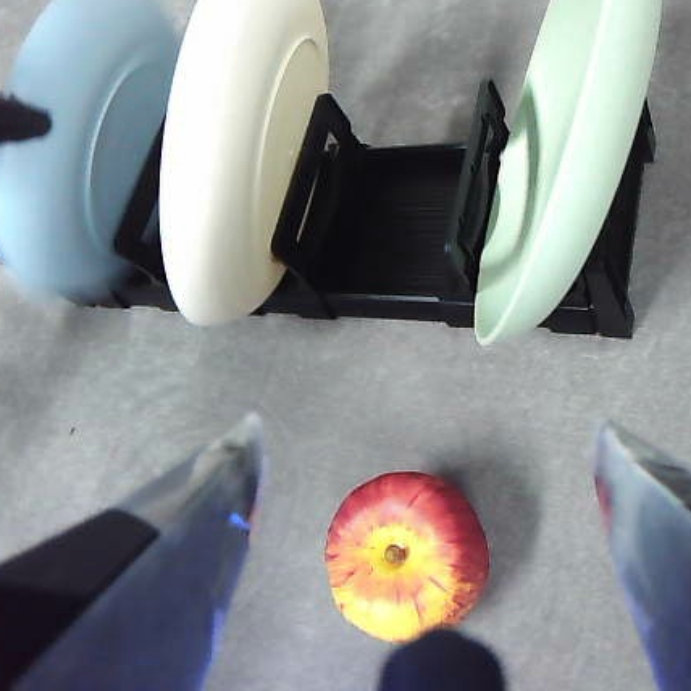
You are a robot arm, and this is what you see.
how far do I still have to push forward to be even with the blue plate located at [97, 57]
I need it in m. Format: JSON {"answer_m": 0.290}
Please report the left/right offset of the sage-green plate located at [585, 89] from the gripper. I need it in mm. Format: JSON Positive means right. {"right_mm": 48}
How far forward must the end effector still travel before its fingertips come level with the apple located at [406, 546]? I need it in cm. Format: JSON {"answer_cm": 13.4}
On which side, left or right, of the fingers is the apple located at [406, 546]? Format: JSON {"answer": "left"}
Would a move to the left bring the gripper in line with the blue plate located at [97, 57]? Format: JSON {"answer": true}
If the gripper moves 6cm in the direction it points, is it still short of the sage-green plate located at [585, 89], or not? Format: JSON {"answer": true}
